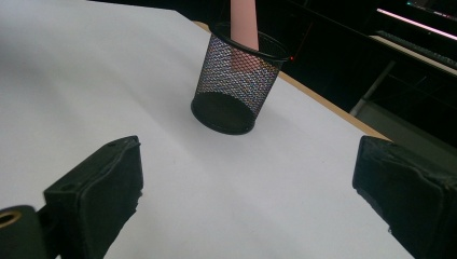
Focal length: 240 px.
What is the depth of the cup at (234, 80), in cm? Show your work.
Real size ≈ 7.5 cm
Edge pixels: (202, 71), (269, 90)
Size in pixels = √((269 − 202)² + (90 − 71)²) = 70 px
Depth = focal length × real size / size in pixels = 240 × 7.5 / 70 = 25.7 cm
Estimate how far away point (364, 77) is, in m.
1.492
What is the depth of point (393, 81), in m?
1.417
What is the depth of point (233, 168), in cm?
22.6
